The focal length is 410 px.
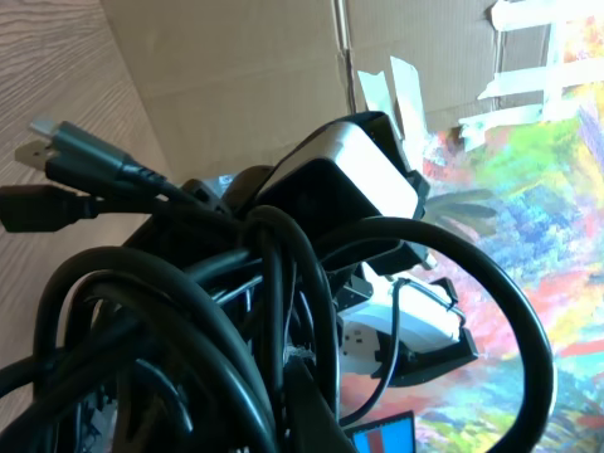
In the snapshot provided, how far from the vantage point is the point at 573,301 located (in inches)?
52.38

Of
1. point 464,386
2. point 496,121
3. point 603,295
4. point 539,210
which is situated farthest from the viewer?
point 464,386

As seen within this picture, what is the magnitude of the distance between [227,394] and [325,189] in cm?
8.1

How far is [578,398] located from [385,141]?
192.2cm

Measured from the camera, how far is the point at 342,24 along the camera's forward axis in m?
0.793

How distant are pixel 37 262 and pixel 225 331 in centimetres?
45.8

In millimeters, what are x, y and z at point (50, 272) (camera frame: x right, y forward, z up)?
(-293, 456, -53)

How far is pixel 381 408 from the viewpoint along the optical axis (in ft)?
5.361

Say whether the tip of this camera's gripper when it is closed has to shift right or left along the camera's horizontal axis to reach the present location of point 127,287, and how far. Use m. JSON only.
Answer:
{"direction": "left", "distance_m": 0.030}

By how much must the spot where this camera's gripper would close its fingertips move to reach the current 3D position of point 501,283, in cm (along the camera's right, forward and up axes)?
(6.0, 1.6, 1.9)

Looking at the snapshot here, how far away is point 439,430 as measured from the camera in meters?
1.767

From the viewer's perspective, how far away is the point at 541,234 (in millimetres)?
1161

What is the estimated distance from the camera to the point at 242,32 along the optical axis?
781 mm

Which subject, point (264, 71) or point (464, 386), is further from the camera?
point (464, 386)

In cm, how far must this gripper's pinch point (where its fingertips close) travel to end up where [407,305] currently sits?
32.0

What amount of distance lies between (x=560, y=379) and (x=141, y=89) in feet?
5.674

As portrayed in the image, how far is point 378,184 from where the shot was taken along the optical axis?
13.7cm

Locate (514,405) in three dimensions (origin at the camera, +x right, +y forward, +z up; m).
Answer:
(0.844, 1.679, -0.717)

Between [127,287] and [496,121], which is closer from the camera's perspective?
[127,287]

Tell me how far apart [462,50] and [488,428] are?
1.600 m

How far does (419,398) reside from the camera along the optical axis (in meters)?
1.612

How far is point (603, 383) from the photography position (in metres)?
1.609

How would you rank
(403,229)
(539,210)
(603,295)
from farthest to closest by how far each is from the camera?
(603,295), (539,210), (403,229)

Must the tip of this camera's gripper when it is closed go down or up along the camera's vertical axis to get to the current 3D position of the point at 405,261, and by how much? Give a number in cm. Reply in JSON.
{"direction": "up", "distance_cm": 2.1}

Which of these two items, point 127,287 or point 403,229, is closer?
point 127,287

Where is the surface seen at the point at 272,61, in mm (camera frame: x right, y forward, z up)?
(-61, 820, 333)

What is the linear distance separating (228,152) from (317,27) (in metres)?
0.324
